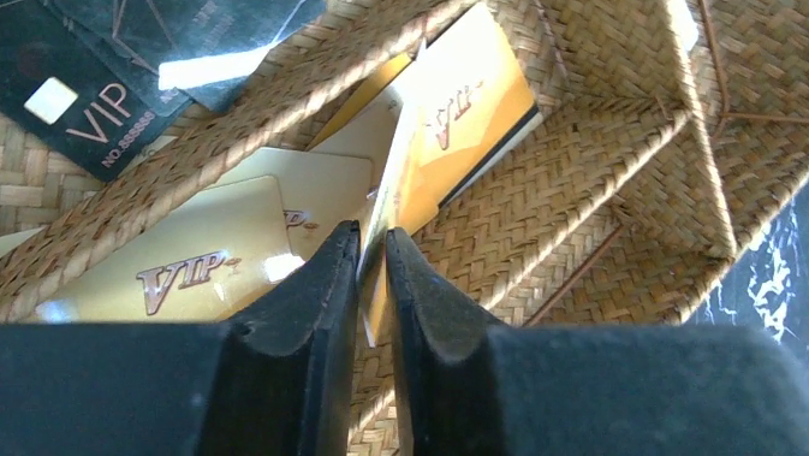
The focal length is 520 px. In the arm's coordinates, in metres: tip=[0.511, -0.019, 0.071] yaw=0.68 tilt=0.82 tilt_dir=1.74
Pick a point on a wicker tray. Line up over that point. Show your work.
Wicker tray: pixel (744, 59)
Where the gripper would land: (313, 200)
Error right in the image ≈ 0.240 m
Error up in the image ≈ 0.055 m
Image right, in the arm's axes = (cos(yaw), sin(yaw)) = (cos(0.68), sin(0.68)) = (0.778, 0.629)
Image up, in the arm's axes = (-sin(yaw), cos(yaw)) = (-0.629, 0.778)
Move = error right × image right + error up × image up = 0.240 × (0.778, 0.629) + 0.055 × (-0.629, 0.778) = (0.152, 0.194) m
Target = tip + move = (0.511, -0.019) + (0.152, 0.194) = (0.663, 0.175) m
Distance to move = √(0.152² + 0.194²) = 0.246 m
Lined up before the move (within 0.02 m)? 0.246 ≥ 0.02, so no
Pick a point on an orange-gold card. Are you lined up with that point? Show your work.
Orange-gold card: pixel (468, 114)
Where the gripper would land: (313, 200)
Error right in the image ≈ 0.068 m
Error up in the image ≈ 0.029 m
Image right, in the arm's axes = (cos(yaw), sin(yaw)) = (cos(0.68), sin(0.68)) = (0.778, 0.629)
Image up, in the arm's axes = (-sin(yaw), cos(yaw)) = (-0.629, 0.778)
Move = error right × image right + error up × image up = 0.068 × (0.778, 0.629) + 0.029 × (-0.629, 0.778) = (0.035, 0.065) m
Target = tip + move = (0.511, -0.019) + (0.035, 0.065) = (0.546, 0.046) m
Distance to move = √(0.035² + 0.065²) = 0.074 m
Lined up (within 0.02 m)? 0.074 ≥ 0.02, so no
